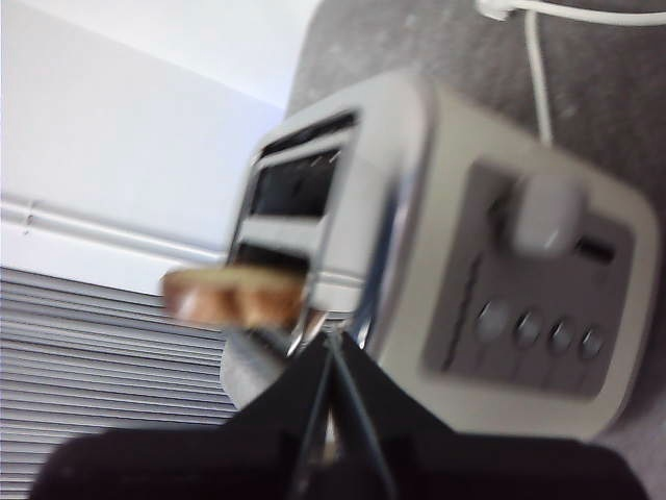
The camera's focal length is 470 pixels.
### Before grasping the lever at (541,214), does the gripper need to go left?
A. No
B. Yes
A.

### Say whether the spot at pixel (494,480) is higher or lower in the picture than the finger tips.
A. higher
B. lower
B.

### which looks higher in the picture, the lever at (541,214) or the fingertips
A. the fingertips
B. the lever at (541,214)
B.

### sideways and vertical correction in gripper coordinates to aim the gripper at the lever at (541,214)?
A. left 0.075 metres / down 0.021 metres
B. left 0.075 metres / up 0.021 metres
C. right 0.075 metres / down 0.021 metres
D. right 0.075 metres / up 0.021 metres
D.

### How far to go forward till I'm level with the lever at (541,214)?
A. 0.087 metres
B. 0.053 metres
B.

